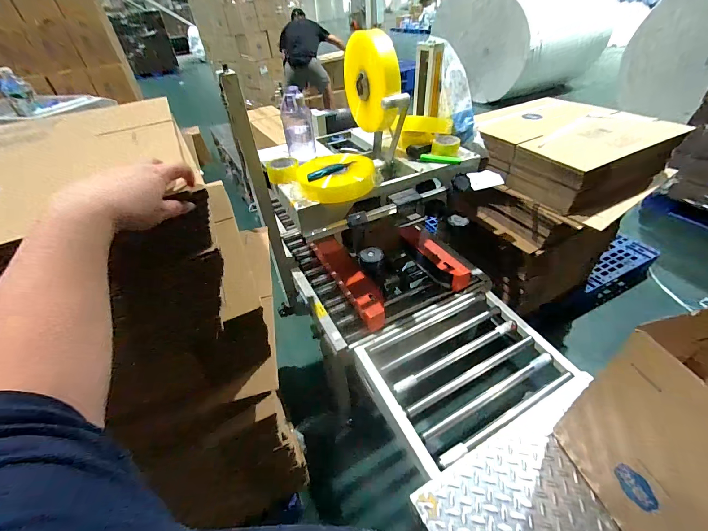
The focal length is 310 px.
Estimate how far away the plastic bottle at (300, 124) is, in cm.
100.6
